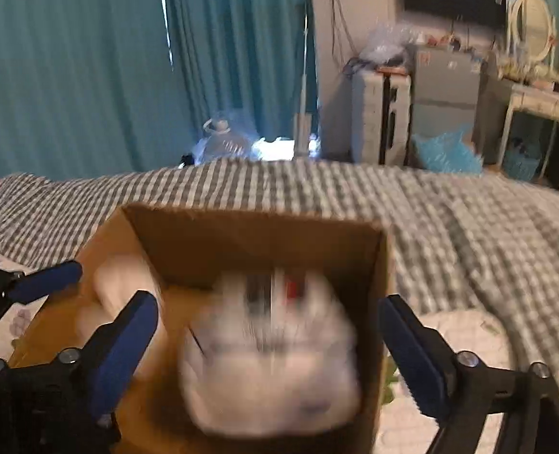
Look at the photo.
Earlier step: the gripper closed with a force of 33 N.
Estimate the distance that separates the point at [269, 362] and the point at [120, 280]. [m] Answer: 0.151
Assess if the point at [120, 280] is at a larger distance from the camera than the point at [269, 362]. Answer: Yes.
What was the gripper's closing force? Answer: 33 N
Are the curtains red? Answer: No, they're teal
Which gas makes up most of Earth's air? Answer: Nitrogen
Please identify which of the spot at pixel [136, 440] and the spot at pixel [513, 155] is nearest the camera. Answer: spot at pixel [136, 440]
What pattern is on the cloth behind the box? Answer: Dark and light checks
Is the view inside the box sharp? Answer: No, the contents of the box look blurred.
